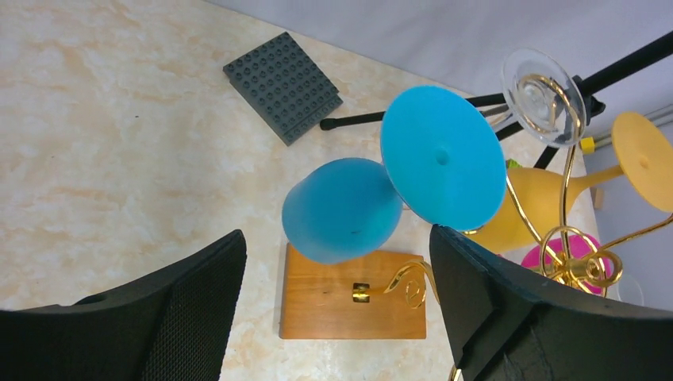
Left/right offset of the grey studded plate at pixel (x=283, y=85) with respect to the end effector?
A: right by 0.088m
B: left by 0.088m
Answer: B
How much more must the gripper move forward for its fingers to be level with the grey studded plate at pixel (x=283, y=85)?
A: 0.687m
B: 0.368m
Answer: B
